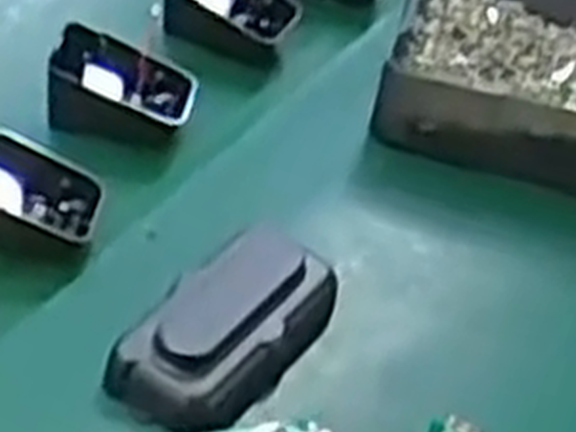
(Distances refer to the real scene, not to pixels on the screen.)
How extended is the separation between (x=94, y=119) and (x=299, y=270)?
141 mm

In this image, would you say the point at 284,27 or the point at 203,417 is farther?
the point at 284,27

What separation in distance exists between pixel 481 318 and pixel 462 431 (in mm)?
90

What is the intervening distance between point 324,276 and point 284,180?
0.086 metres

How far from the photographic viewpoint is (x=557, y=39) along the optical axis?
0.759m

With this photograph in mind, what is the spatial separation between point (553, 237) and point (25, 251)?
0.818 ft

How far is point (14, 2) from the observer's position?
784mm

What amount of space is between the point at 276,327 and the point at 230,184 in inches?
4.11

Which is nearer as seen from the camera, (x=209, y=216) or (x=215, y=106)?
(x=209, y=216)

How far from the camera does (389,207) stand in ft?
2.261

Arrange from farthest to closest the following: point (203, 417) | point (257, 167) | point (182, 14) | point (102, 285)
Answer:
point (182, 14) → point (257, 167) → point (102, 285) → point (203, 417)

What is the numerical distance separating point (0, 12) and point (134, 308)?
23.6cm

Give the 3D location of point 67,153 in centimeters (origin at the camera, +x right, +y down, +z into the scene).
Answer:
(-10.3, -2.9, 67.8)

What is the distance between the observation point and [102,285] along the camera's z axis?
0.621 m

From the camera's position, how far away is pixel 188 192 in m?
0.657

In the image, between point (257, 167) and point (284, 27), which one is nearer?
point (257, 167)

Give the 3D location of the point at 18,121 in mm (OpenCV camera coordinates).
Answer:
(-136, -48, 728)

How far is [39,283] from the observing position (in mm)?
621

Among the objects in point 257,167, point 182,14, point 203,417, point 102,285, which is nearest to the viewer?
point 203,417

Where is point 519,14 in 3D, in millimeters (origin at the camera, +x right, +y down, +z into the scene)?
(119, -105, 767)

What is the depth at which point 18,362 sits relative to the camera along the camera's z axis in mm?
611

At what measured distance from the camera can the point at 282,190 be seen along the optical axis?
0.677 m

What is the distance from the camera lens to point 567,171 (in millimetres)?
706
